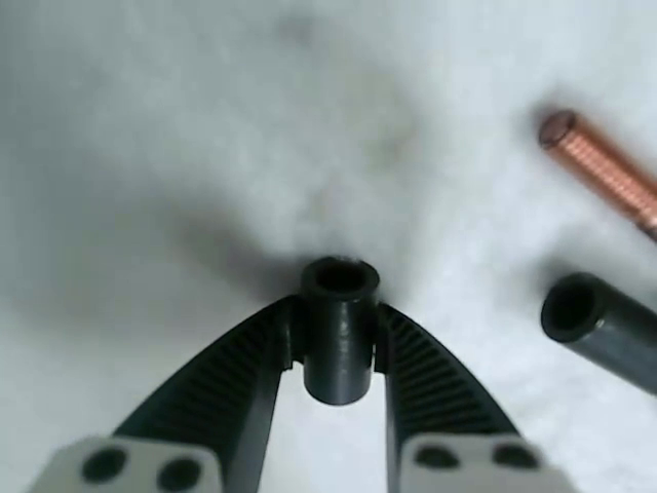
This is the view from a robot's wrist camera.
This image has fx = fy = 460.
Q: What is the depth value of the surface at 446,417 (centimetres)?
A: 8.7 cm
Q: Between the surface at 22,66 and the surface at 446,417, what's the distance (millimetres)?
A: 113 mm
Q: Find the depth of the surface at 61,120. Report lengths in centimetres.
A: 10.5 cm
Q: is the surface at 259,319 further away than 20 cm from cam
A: no
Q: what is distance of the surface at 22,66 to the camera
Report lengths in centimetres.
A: 9.8 cm
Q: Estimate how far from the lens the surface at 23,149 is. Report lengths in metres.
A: 0.109 m
